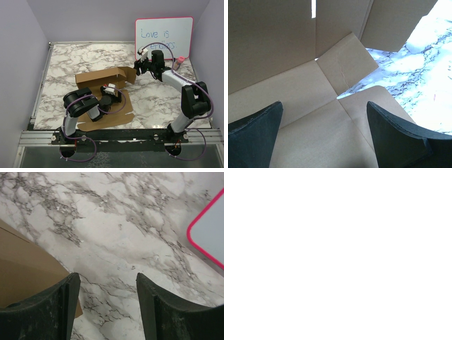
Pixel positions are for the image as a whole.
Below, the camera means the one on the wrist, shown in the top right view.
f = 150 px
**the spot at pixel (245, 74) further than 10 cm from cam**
Yes

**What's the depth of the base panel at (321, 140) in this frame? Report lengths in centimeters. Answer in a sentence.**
Looking through the camera, the base panel at (321, 140) is about 14.8 cm away.

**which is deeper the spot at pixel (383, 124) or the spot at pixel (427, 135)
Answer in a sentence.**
In terms of distance to the camera, between the spot at pixel (383, 124) and the spot at pixel (427, 135) the larger belongs to the spot at pixel (383, 124).

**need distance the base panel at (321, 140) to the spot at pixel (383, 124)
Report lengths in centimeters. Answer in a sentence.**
The actual distance between the base panel at (321, 140) and the spot at pixel (383, 124) is close to 7.0 cm.

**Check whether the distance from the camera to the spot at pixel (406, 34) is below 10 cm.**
No

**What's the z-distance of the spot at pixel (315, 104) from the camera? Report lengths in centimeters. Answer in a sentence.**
From the lens, the spot at pixel (315, 104) is about 16.6 cm away.

